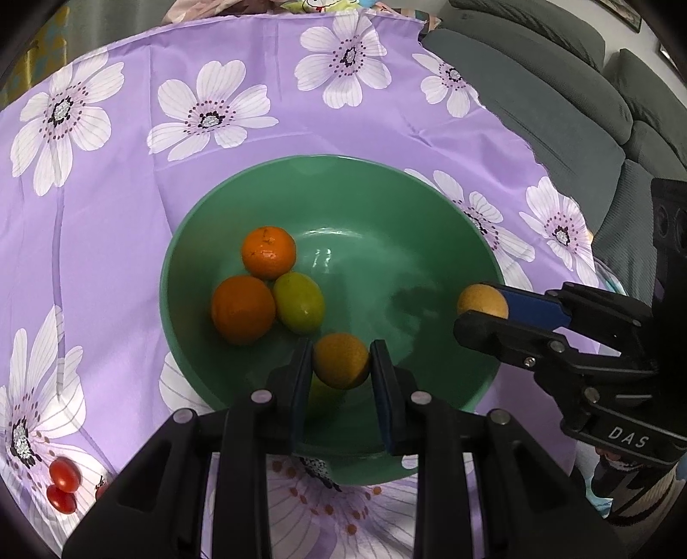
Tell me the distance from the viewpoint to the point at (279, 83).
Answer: 0.402 meters
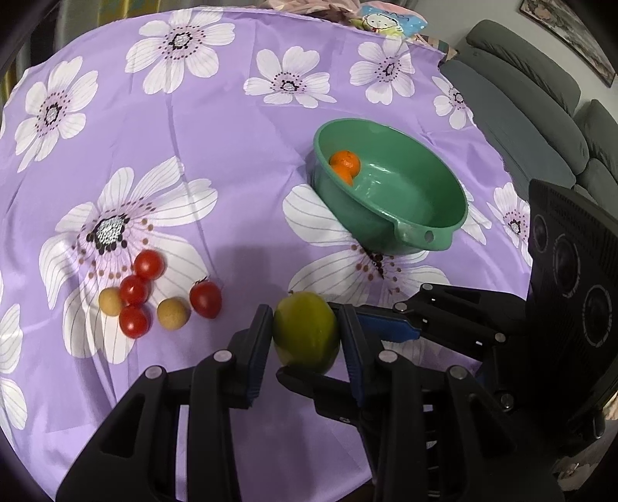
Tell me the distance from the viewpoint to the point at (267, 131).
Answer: 0.330 meters
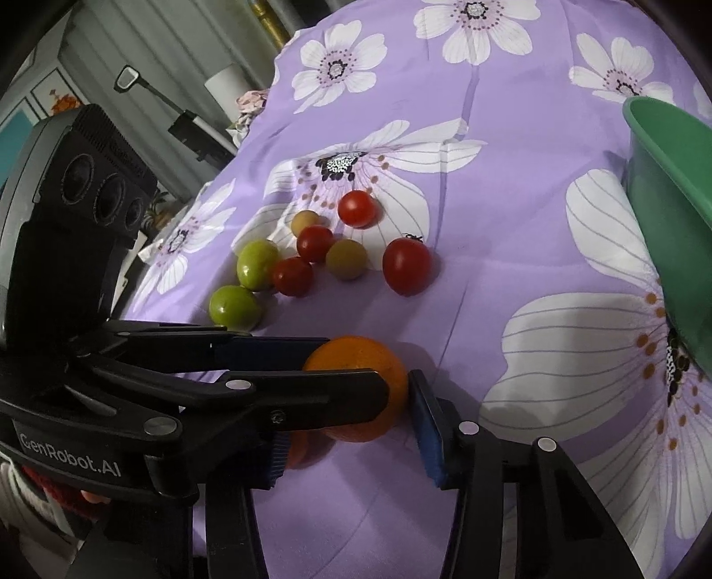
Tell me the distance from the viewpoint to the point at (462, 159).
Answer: 0.160 meters
